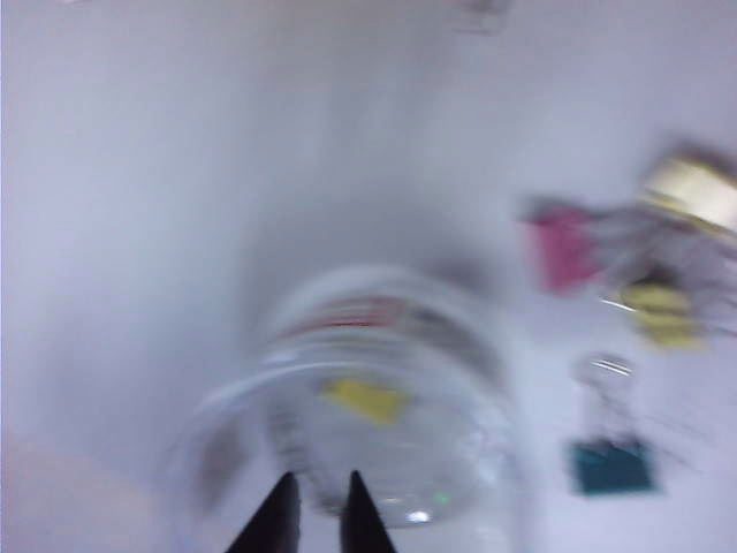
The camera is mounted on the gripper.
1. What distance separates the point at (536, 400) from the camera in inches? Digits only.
7.4
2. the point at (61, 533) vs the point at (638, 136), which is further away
point at (61, 533)
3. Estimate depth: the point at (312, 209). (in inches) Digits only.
7.2
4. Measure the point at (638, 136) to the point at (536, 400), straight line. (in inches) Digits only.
3.7
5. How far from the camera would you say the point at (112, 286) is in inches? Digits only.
8.0
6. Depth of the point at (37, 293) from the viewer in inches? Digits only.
8.3
